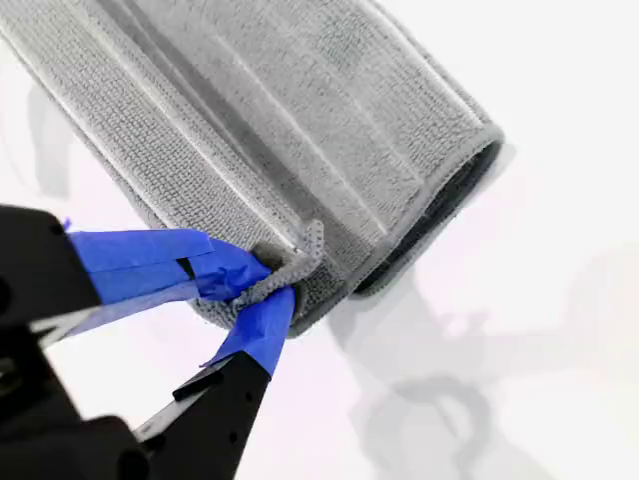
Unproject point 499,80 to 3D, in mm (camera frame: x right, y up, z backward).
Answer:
(62, 56, -159)

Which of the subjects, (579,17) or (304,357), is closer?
(579,17)

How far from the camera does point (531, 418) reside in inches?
7.10

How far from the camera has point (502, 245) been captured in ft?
0.56

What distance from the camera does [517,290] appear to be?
0.561 ft

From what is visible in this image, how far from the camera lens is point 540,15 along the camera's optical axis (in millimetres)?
148

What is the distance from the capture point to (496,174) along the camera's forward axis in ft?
0.54

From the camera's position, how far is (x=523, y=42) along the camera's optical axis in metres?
0.15

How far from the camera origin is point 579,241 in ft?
0.52

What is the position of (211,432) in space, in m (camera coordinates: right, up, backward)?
(-0.021, -0.036, -0.084)

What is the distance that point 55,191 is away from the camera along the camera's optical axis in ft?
0.99

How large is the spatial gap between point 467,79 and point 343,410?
15.8 cm

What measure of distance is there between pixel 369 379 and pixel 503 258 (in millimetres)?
84

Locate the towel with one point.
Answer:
(301, 120)

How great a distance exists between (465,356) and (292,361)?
0.288 ft

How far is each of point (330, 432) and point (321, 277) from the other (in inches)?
3.95
